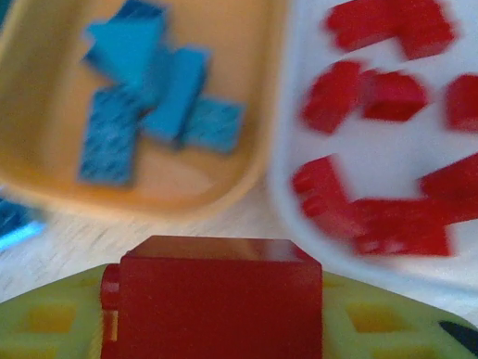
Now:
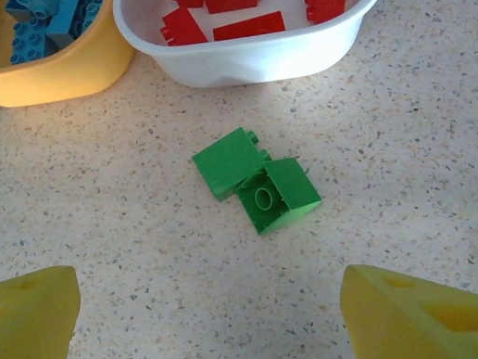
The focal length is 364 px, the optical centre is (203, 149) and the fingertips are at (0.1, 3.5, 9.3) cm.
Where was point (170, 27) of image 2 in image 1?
[314, 180]
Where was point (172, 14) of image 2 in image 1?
[318, 162]
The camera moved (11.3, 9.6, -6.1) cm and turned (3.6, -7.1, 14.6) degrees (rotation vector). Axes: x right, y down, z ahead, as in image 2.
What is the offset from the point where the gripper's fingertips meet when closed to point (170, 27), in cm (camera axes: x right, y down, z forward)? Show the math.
In image 1: (314, 180)
Lens distortion: small
With the camera's turn undone = (314, 180) rotated by (-3.6, 7.1, -14.6) degrees = (373, 168)
Shift in x = 373 − 170 = 203 px
Pixels from centre = 373 − 203 = 170 px
Depth = (focal length × move right − pixels from centre × move ahead) ÷ shift = (364 × 11.3 − 170 × (-6.1)) ÷ 203 = (4113.2 − (-1037)) ÷ 203 = 5150.2 ÷ 203 = 25.4 cm
Right of the camera = (x − centre x) × depth ÷ focal length = (170 − 203) × 25.4 ÷ 364 = -2.3 cm
Down from the camera = (y − centre y) × depth ÷ focal length = (27 − 149) × 25.4 ÷ 364 = -8.5 cm
From the fingertips = (right, down, depth) − fingertips = (-2.3, -8.5, 25.4) − (0.1, 3.5, 9.3) = (-2.4, -12.0, 16.1) cm
Is that point where the fingertips would close? no
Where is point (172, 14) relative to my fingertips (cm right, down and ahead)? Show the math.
In image 1: (318, 162)
Lens distortion: small
With the camera's turn undone = (318, 162) rotated by (-3.6, 7.1, -14.6) degrees = (372, 149)
Shift in x = 372 − 172 = 200 px
Pixels from centre = 372 − 203 = 169 px
Depth = (focal length × move right − pixels from centre × move ahead) ÷ shift = (364 × 11.3 − 169 × (-6.1)) ÷ 200 = (4113.2 − (-1030.9)) ÷ 200 = 5144.1 ÷ 200 = 25.7 cm
Right of the camera = (x − centre x) × depth ÷ focal length = (172 − 203) × 25.7 ÷ 364 = -2.2 cm
Down from the camera = (y − centre y) × depth ÷ focal length = (14 − 149) × 25.7 ÷ 364 = -9.5 cm
From the fingertips = (right, down, depth) − fingertips = (-2.2, -9.5, 25.7) − (0.1, 3.5, 9.3) = (-2.3, -13.0, 16.4) cm
Is that point where the fingertips would close? no
